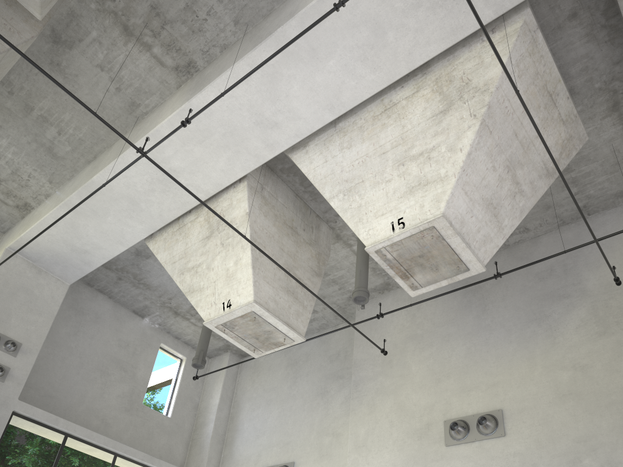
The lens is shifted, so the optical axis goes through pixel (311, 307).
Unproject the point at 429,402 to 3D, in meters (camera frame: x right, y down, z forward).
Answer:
(2.12, 1.71, 9.61)

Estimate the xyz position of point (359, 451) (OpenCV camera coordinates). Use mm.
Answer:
(909, 2702, 10041)

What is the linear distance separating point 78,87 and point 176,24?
2.07 m

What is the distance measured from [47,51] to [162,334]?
7.53 metres

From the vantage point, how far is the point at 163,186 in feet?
29.0

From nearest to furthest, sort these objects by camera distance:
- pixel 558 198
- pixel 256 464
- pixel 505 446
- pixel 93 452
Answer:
pixel 505 446, pixel 558 198, pixel 256 464, pixel 93 452

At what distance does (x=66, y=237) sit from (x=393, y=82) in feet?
21.9

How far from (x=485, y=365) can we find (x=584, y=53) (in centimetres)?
493

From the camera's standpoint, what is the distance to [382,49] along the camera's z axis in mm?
6628

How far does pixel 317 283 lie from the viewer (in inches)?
367

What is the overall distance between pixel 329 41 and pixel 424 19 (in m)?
1.16

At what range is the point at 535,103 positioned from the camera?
6.68 metres

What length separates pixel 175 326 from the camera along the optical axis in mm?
13786

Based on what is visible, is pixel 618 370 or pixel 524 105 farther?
pixel 618 370

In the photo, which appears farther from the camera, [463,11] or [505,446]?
[505,446]

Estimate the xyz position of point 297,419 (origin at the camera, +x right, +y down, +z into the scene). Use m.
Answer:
(-0.31, 2.56, 12.18)

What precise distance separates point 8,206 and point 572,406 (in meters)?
10.9

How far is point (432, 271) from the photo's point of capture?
7039 millimetres

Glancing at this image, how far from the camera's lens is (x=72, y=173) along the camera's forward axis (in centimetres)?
981

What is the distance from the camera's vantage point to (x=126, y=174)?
870cm

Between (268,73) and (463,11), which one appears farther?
(268,73)

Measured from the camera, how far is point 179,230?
9.47 m

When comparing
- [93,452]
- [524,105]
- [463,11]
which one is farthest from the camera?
[93,452]
